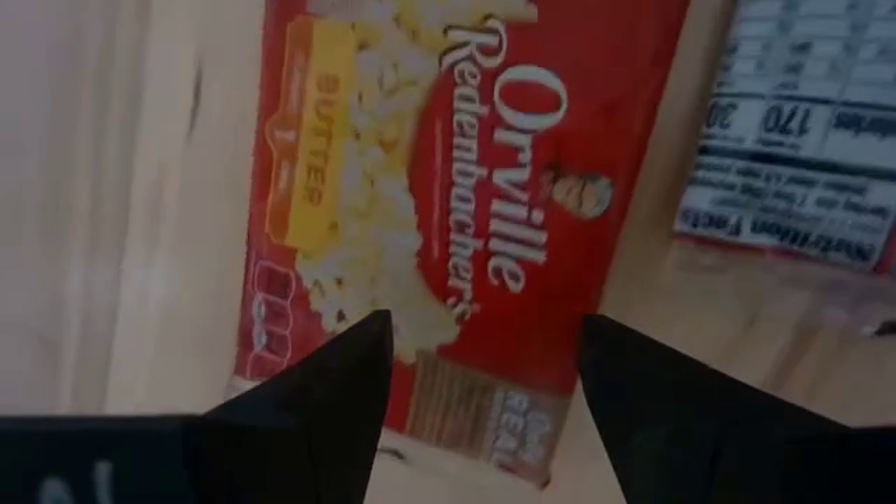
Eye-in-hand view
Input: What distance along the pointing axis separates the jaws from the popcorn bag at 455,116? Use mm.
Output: Something like 13 millimeters.
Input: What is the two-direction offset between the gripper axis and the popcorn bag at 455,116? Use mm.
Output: The gripper should go 9 millimeters left and 50 millimeters up.
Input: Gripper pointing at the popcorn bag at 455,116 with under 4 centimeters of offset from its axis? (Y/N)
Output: N
